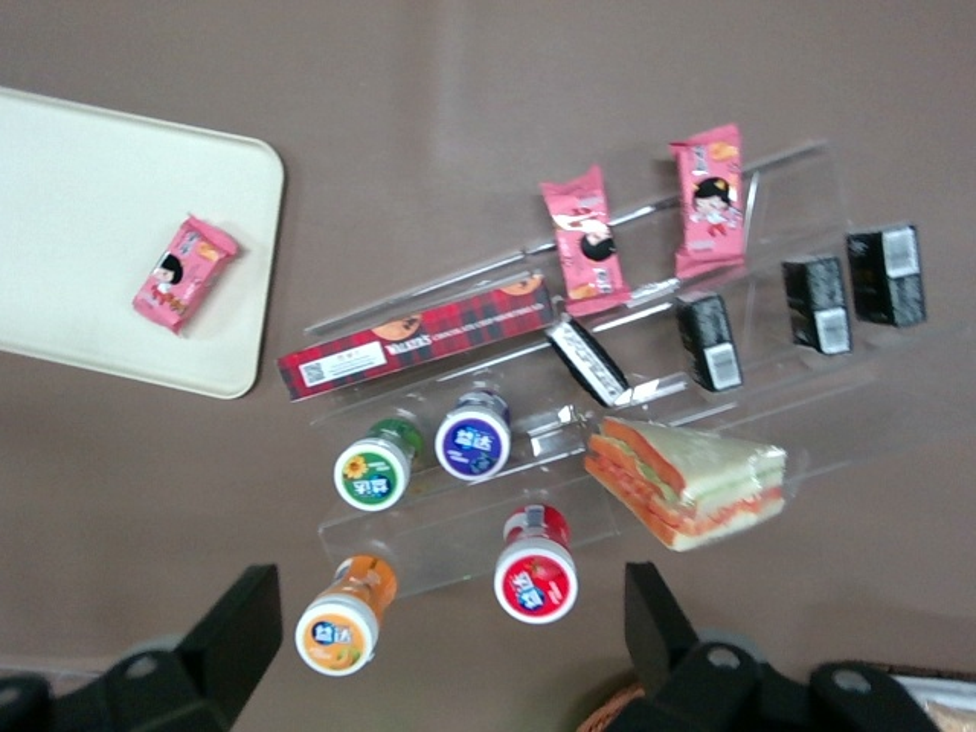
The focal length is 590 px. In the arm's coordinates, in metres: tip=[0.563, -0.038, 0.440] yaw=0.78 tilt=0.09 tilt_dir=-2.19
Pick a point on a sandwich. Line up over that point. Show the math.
Sandwich: at (696, 487)
Spot straight below the gripper: (527, 357)
Error right in the picture ≈ 0.109 m
Error up in the picture ≈ -0.049 m
Picture right, in the arm's axes = (cos(yaw), sin(yaw)) = (cos(0.78), sin(0.78)) = (0.711, 0.703)
Picture up, in the arm's axes = (-sin(yaw), cos(yaw)) = (-0.703, 0.711)
Move = error right × picture right + error up × picture up = 0.109 × (0.711, 0.703) + (-0.049) × (-0.703, 0.711) = (0.112, 0.042) m
New position = tip + move = (0.563, -0.038) + (0.112, 0.042) = (0.675, 0.004) m
Length of the move = √(0.112² + 0.042²) = 0.120 m
Lined up already (within 0.02 m)? 0.120 ≥ 0.02, so no
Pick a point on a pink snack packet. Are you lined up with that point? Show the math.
Pink snack packet: at (577, 206)
Spot straight below the gripper: (527, 357)
Error right in the picture ≈ 0.048 m
Error up in the picture ≈ 0.137 m
Picture right, in the arm's axes = (cos(yaw), sin(yaw)) = (cos(0.78), sin(0.78)) = (0.711, 0.703)
Picture up, in the arm's axes = (-sin(yaw), cos(yaw)) = (-0.703, 0.711)
Move = error right × picture right + error up × picture up = 0.048 × (0.711, 0.703) + 0.137 × (-0.703, 0.711) = (-0.062, 0.131) m
New position = tip + move = (0.563, -0.038) + (-0.062, 0.131) = (0.501, 0.093) m
Length of the move = √((-0.062)² + 0.131²) = 0.145 m
Lined up (within 0.02 m)? 0.145 ≥ 0.02, so no
